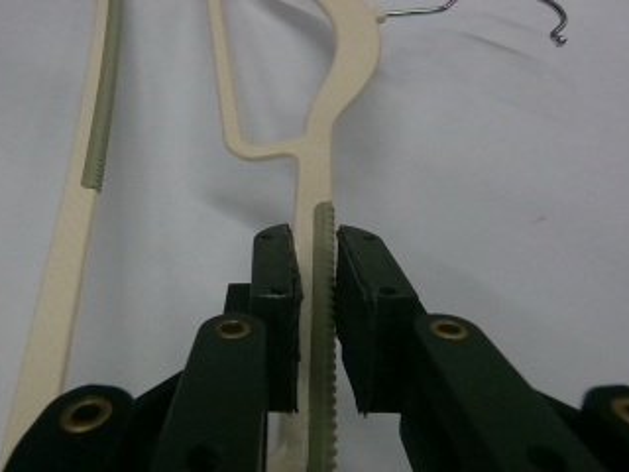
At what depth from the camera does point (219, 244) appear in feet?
0.503

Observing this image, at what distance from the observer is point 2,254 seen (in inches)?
5.64

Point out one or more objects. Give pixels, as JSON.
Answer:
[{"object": "hanger", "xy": [317, 177]}]

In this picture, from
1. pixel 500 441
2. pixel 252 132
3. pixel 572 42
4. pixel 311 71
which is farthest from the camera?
pixel 572 42

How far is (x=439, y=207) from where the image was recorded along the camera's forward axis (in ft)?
0.558

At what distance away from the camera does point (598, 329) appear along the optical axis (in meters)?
0.150

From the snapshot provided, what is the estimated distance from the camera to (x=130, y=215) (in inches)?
6.15

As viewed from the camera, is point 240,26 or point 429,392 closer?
point 429,392

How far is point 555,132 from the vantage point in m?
0.196

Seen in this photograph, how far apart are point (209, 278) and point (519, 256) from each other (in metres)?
0.112

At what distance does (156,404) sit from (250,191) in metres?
0.114

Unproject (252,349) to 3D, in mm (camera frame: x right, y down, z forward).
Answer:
(-9, 17, 64)

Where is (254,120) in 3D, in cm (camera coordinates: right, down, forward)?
(-2.6, -5.0, 18.5)

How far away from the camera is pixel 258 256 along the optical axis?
0.087m

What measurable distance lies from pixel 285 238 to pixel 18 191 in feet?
0.419

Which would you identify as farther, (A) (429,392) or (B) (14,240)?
(B) (14,240)

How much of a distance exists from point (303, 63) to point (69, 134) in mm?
112

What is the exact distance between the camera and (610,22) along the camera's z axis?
239 mm
